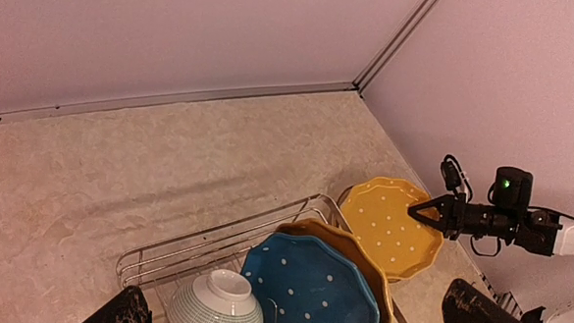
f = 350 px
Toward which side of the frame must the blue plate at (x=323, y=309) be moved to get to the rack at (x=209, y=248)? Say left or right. left
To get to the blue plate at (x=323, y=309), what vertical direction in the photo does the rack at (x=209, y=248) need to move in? down
